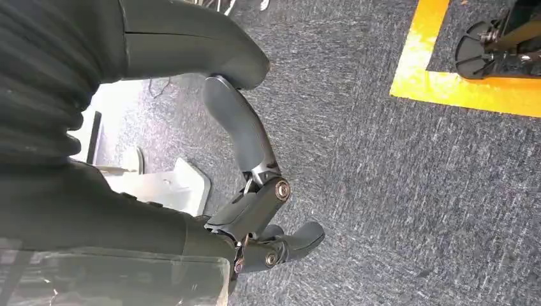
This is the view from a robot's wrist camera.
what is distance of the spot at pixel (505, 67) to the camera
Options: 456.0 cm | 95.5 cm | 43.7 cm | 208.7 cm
43.7 cm
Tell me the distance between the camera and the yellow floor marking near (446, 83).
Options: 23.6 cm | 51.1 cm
51.1 cm
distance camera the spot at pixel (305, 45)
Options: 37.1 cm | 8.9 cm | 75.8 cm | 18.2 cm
75.8 cm
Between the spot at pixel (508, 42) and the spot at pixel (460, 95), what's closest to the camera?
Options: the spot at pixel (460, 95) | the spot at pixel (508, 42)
the spot at pixel (508, 42)
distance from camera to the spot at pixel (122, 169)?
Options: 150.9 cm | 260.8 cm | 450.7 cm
150.9 cm
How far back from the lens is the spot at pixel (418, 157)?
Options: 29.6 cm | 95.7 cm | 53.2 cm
53.2 cm
